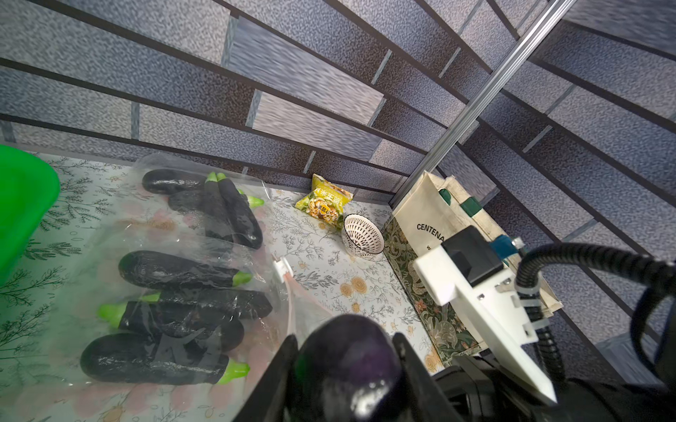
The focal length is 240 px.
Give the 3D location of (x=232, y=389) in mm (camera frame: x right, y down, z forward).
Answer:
(-141, 218, 306)

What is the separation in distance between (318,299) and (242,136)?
0.363 m

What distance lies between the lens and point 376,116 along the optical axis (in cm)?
62.1

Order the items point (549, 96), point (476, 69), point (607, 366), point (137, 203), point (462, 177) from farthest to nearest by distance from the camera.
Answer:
point (462, 177), point (476, 69), point (549, 96), point (607, 366), point (137, 203)

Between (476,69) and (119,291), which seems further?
(476,69)

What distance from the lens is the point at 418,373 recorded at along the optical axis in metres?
0.072

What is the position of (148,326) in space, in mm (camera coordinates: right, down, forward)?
(-223, 126, 272)

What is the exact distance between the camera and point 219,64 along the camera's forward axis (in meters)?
0.416

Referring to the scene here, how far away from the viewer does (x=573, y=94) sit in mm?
543

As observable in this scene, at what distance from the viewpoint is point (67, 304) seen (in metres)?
0.279

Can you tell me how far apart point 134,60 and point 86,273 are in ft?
0.986

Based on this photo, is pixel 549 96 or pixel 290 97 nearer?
pixel 290 97

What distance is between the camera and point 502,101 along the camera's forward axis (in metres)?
0.660

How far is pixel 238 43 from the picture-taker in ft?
1.330

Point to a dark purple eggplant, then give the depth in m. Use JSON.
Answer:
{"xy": [348, 361], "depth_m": 0.070}

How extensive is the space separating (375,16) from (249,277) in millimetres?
508

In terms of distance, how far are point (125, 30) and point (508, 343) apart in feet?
1.796

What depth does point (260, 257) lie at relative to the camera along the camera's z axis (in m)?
0.426
